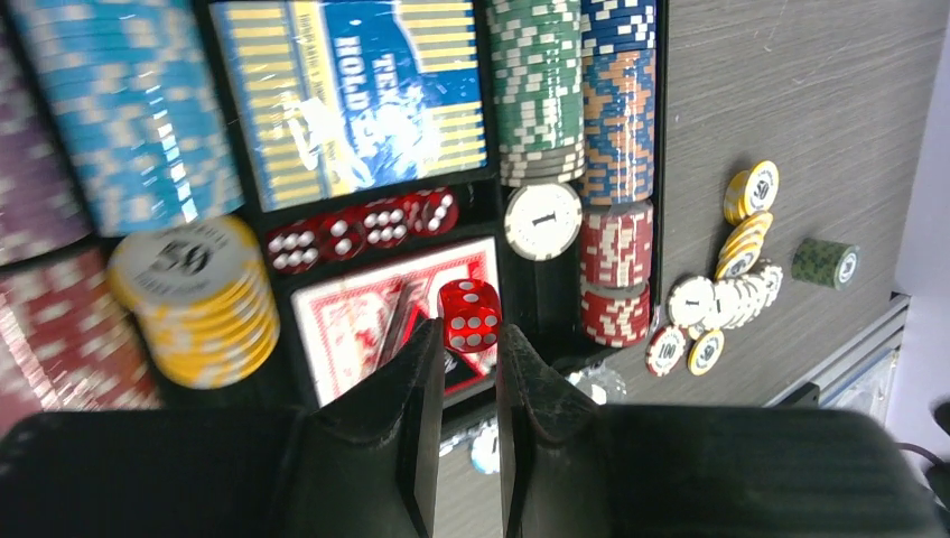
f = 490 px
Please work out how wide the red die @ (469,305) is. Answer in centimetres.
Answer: 1.8 cm
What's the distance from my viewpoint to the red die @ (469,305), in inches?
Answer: 5.9 in
